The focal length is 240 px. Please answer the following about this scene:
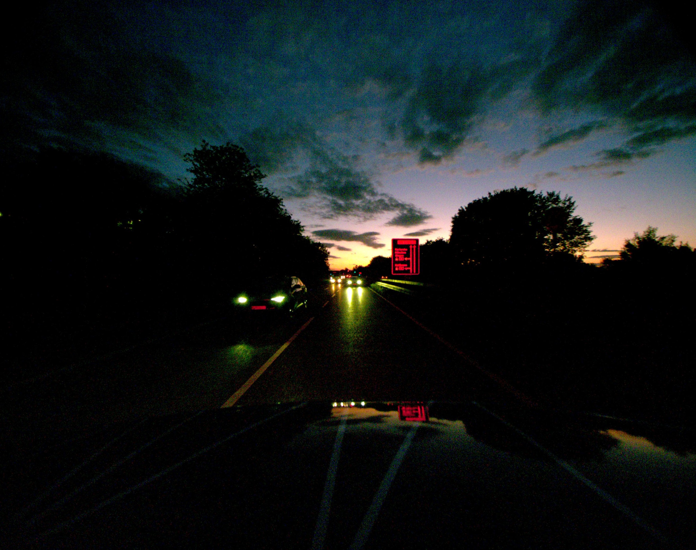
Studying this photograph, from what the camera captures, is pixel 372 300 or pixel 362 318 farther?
pixel 372 300

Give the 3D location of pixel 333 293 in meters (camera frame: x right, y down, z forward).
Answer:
(-1.43, 1.47, 22.60)

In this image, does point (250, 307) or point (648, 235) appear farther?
point (648, 235)

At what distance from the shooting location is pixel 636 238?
83.0ft

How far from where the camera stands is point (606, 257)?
71.6 metres

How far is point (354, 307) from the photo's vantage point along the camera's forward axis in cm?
1273

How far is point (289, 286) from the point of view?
10036 mm

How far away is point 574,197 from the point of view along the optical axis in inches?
969

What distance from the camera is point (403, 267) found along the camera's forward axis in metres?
22.2

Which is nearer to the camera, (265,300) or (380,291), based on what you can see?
(265,300)

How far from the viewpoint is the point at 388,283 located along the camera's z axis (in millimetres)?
23198

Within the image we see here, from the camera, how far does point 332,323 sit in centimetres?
875

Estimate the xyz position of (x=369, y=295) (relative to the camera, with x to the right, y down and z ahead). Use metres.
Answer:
(1.56, 1.42, 19.38)

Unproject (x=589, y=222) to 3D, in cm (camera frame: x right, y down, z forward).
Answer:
(2352, -538, 2396)

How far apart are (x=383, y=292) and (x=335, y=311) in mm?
8138

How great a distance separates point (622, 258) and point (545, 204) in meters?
10.1

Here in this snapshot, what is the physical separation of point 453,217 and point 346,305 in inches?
1152

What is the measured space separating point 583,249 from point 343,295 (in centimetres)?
2526

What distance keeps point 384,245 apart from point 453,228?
1892 centimetres

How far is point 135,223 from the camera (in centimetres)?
3135

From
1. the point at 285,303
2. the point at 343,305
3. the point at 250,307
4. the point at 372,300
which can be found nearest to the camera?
the point at 250,307

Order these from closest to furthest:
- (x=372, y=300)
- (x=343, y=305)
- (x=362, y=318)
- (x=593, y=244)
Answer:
(x=362, y=318) < (x=343, y=305) < (x=372, y=300) < (x=593, y=244)

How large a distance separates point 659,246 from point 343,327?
33.1 meters
